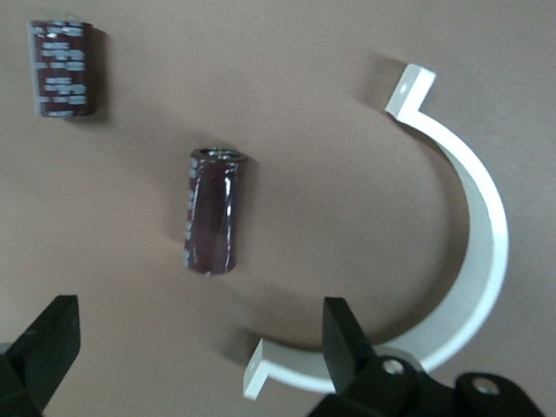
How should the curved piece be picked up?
Grip it across its narrow band and lift gently so that it doesn't twist or swing.
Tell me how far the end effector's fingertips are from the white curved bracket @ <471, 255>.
154 mm
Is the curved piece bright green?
No, it's white.
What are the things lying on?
A plain brownish-grey surface
